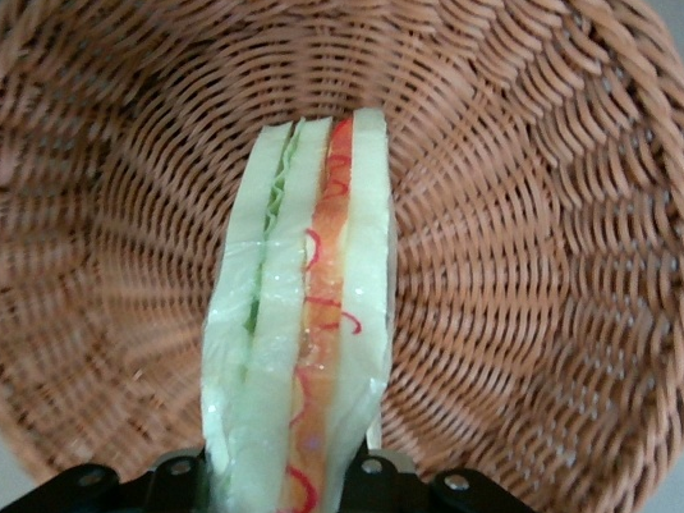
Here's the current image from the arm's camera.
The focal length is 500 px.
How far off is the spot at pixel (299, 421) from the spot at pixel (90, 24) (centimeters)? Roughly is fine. 16 cm
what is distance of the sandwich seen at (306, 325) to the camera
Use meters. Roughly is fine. 0.13 m
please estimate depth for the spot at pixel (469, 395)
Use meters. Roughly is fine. 0.22 m
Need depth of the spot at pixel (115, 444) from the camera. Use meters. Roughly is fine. 0.23 m
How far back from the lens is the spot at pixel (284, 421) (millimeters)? 121 mm
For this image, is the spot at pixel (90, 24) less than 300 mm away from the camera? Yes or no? yes
